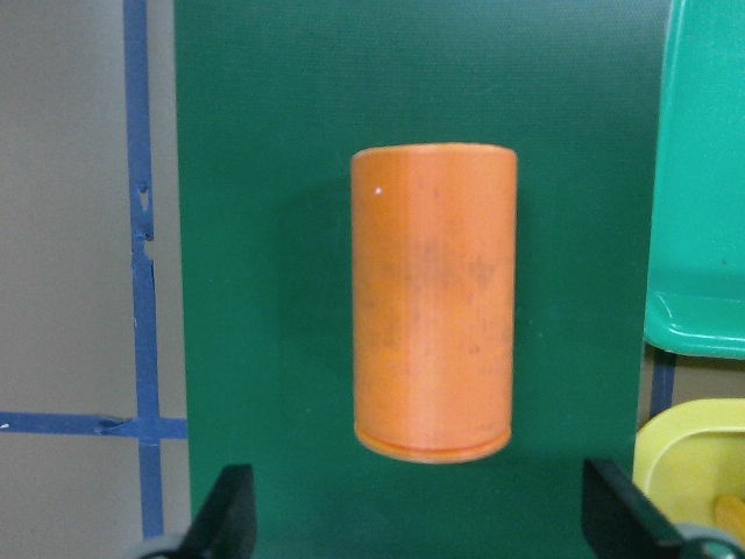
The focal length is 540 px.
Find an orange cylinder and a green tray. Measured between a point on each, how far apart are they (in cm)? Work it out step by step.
Orange cylinder: at (433, 204), depth ≈ 13.1 cm
Green tray: at (696, 255), depth ≈ 23.8 cm
Gap across the image ≈ 12.8 cm
Depth gap = 23.8 − 13.1 = 10.7 cm
Distance = √(gap across the image² + depth gap²) = √(12.8² + 10.7²) = 16.7 cm
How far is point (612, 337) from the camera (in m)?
0.17
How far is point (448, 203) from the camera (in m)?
0.13
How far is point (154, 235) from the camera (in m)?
0.24
